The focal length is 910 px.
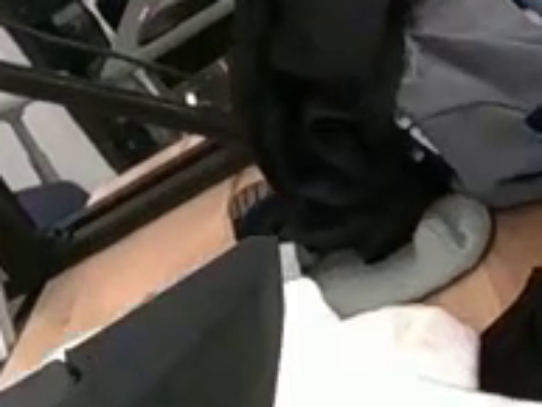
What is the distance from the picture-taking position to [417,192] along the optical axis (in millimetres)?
496

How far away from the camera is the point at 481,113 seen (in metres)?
0.46

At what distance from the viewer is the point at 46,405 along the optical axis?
0.07 meters

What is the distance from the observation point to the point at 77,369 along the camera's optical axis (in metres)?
0.08

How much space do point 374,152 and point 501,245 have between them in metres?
0.09

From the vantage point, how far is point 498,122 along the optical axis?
1.492ft

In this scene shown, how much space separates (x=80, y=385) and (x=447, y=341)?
1.002 feet

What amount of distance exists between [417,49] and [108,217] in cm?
48.0

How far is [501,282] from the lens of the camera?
1.394ft

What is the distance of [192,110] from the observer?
0.80m

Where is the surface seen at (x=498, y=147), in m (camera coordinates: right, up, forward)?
(0.119, 0.029, 0.461)

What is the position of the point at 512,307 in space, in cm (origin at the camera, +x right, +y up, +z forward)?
(10.5, -4.5, 38.9)

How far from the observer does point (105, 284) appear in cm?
79.1

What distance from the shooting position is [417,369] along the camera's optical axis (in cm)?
34.9

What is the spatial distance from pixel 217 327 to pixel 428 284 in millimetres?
378

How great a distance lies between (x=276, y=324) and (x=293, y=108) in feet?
1.29

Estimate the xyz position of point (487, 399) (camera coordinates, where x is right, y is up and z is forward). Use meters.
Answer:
(0.072, -0.065, 0.301)
